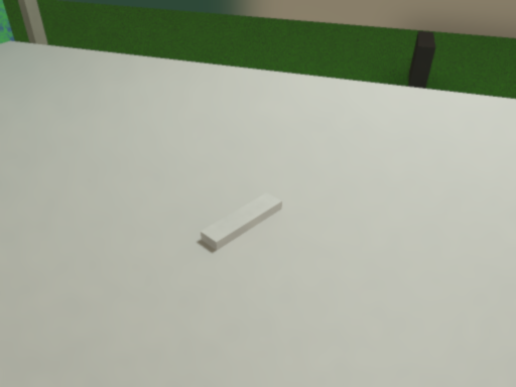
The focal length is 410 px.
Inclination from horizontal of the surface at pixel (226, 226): 0°
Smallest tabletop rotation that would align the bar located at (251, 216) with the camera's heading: 43°
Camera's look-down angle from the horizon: 34°
